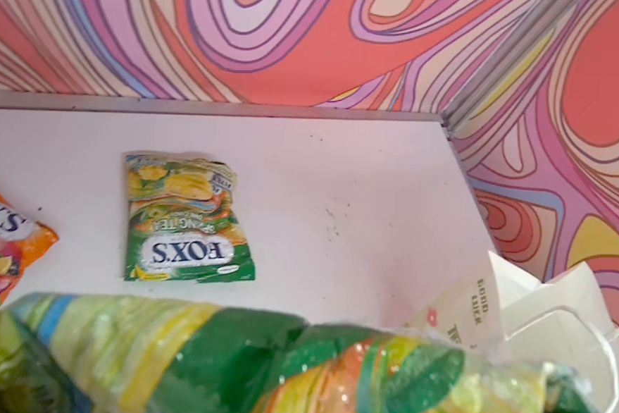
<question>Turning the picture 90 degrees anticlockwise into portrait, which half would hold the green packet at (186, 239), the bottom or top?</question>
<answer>Bottom.</answer>
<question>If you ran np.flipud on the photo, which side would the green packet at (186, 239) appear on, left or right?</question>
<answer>Left.</answer>
